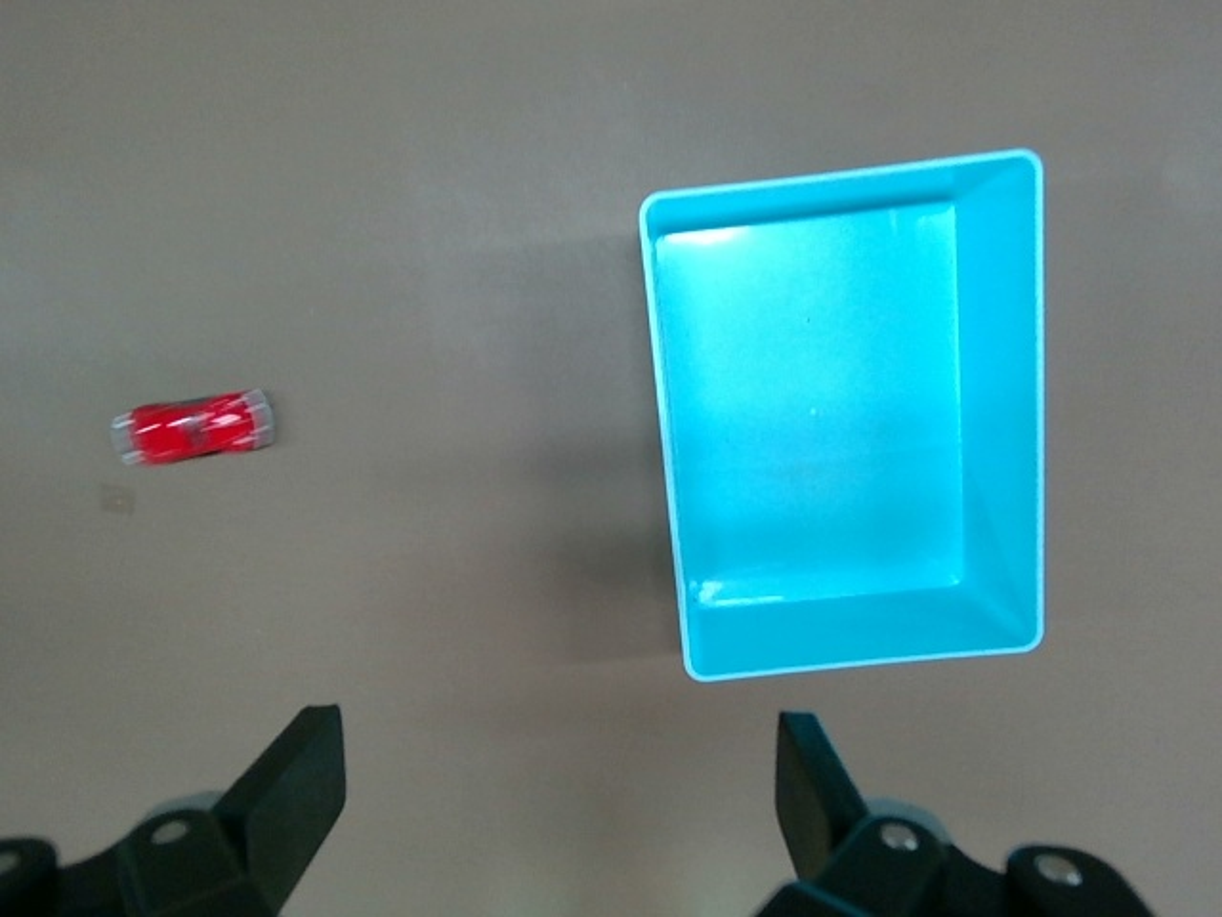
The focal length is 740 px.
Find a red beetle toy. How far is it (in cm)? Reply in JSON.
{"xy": [155, 434], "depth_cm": 55.5}
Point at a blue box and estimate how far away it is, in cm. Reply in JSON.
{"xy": [846, 319], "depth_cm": 55.2}
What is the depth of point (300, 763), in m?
0.129
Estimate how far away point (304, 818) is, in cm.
13.1
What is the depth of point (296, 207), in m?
0.551
